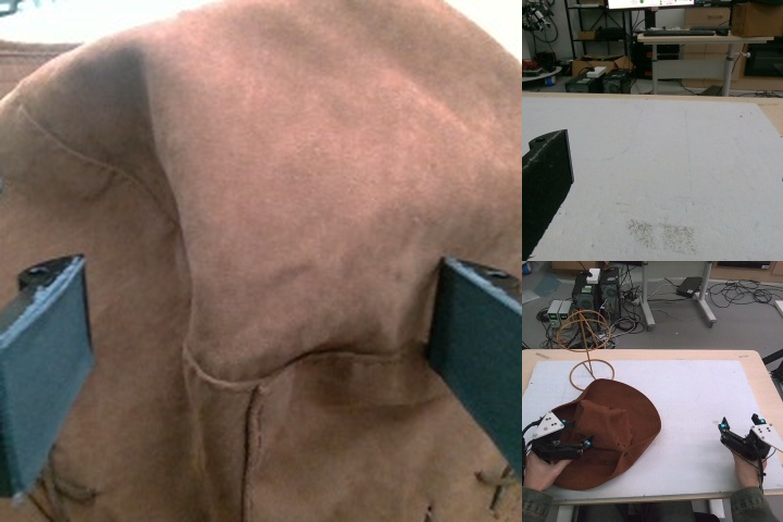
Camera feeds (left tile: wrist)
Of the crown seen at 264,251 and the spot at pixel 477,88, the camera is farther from the spot at pixel 477,88.
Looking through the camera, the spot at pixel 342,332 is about 10.3 centimetres away.
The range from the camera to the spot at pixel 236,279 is 9.3 centimetres.
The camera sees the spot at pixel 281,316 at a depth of 9.5 centimetres.
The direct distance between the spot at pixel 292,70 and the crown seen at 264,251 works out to 4.2 centimetres.
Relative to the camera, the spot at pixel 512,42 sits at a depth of 44.6 centimetres.
